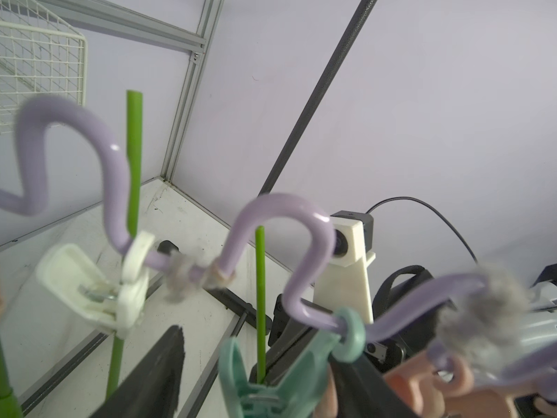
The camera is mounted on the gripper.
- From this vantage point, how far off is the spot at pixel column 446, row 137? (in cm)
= 54.8
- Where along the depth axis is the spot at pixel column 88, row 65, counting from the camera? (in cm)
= 37.4
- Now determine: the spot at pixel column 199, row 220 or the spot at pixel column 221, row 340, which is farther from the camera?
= spot at pixel column 199, row 220
